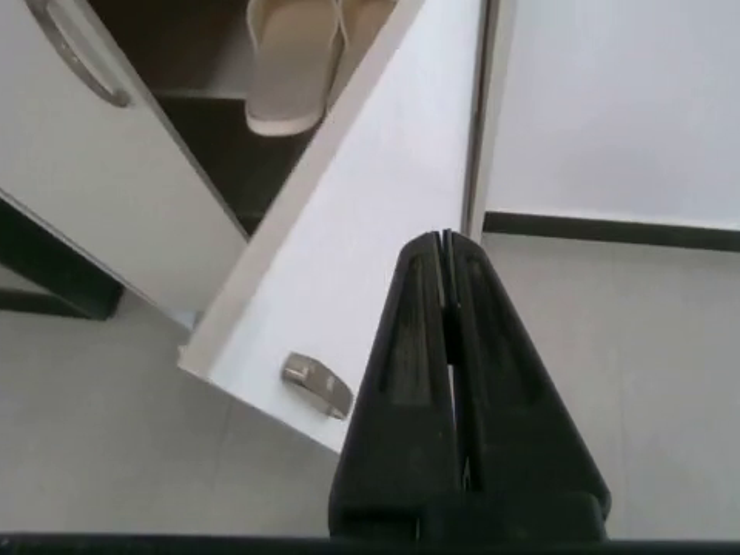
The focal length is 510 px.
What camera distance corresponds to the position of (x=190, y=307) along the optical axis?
958 millimetres

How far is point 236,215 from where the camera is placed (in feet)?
2.482

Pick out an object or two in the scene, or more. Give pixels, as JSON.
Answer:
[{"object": "metal handle", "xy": [319, 384]}]

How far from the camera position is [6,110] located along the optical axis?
487 millimetres

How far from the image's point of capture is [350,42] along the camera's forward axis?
0.482 meters

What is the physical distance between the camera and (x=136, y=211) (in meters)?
0.643

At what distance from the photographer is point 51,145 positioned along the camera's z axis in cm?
53.2
